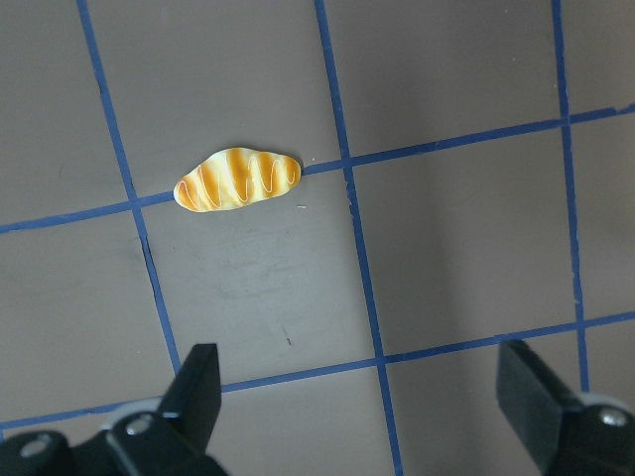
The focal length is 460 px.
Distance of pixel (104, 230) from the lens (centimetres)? 52.2 cm
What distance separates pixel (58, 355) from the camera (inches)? 21.8 in
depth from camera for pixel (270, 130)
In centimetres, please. 50.1 cm
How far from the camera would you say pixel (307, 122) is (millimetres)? 500 mm
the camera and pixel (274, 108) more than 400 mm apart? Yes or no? yes
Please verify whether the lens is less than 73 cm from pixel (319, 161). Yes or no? yes
